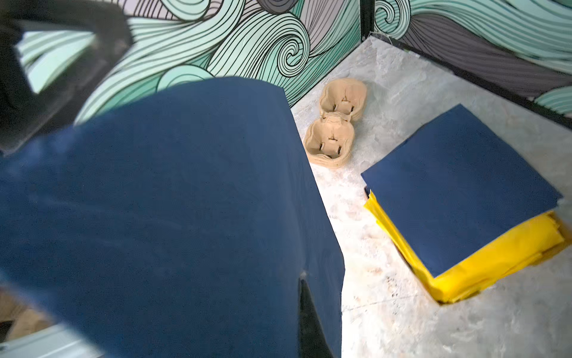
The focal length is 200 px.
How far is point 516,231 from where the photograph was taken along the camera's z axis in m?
0.316

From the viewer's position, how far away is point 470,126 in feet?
1.147

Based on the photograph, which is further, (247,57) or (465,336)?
(247,57)

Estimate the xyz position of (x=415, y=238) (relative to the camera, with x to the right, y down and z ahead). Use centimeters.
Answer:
(21.2, 10.2, 35.2)

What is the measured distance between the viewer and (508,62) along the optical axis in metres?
0.417

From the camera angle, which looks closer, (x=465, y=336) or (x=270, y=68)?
(x=465, y=336)

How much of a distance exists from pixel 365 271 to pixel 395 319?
0.083 m

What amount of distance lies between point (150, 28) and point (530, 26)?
0.686 metres

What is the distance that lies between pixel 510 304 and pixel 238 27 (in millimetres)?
689

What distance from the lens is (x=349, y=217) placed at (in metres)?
0.440

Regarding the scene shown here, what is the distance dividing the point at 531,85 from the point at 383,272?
18.53 inches

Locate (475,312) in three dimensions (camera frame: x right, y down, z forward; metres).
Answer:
(0.293, 0.207, 0.325)

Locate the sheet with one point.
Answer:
(173,217)

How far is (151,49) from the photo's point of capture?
38.0 centimetres

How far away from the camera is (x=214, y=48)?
43.8 cm

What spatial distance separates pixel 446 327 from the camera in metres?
0.329

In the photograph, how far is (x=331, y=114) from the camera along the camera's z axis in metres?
0.469

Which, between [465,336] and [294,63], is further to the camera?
[294,63]
